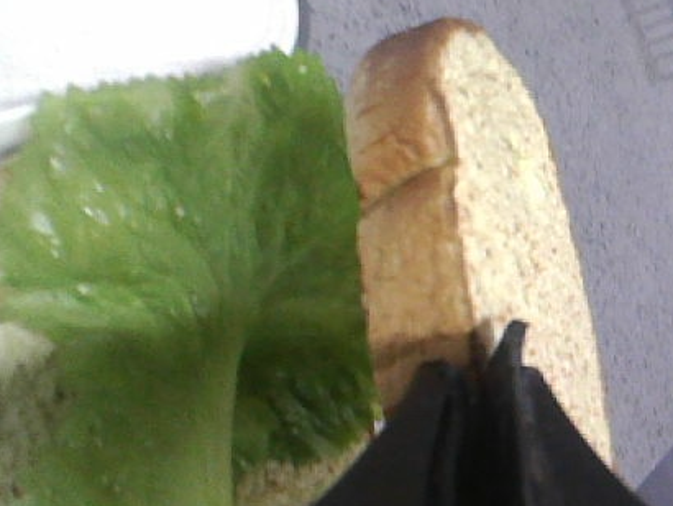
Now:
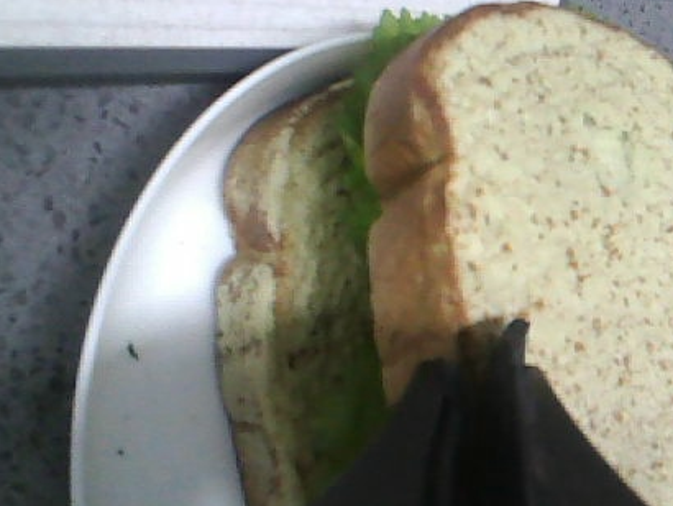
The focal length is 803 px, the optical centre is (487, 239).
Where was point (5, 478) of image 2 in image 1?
out of view
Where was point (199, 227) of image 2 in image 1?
out of view
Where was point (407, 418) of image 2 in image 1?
on the gripper
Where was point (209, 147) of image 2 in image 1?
out of view
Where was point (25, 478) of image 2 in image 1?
out of view
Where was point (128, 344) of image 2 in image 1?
out of view
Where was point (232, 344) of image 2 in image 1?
out of view
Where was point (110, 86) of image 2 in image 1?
out of view
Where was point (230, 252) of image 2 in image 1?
out of view
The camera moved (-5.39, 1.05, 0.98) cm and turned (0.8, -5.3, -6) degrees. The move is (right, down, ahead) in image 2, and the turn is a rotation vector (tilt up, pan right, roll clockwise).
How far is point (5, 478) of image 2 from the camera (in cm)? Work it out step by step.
Match in image 1: out of view, so can't triangulate
Estimated depth: about 13.4 cm
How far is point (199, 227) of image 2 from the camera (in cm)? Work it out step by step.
Match in image 1: out of view, so can't triangulate
Estimated depth: about 15.7 cm
